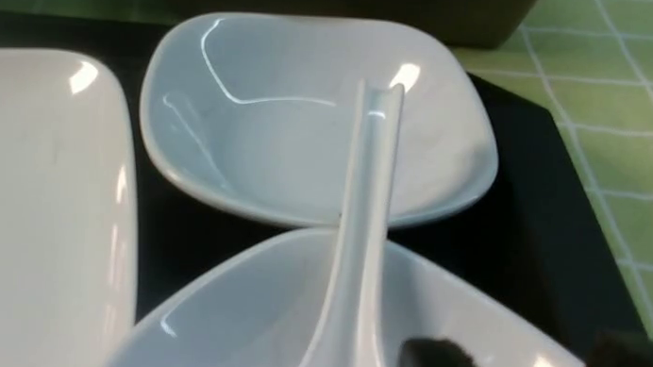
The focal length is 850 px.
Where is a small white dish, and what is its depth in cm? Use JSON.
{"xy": [255, 74], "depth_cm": 34.2}
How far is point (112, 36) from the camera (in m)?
0.364
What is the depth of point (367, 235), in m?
0.245
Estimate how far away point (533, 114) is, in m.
0.323
